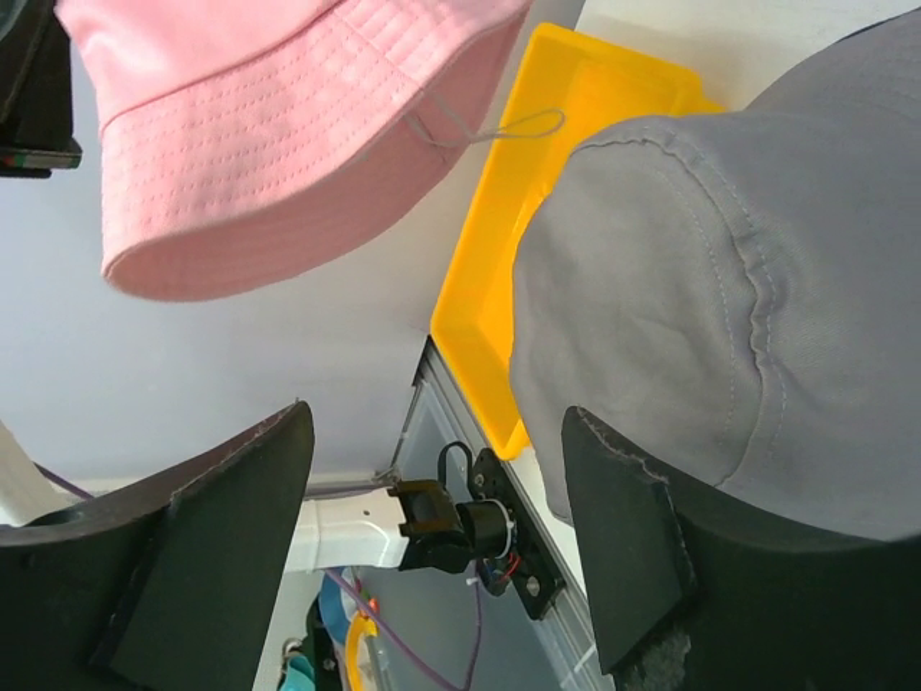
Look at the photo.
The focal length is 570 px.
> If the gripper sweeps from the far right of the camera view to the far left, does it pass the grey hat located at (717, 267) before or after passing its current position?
Before
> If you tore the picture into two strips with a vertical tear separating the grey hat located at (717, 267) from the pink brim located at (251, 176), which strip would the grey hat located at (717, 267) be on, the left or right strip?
Right
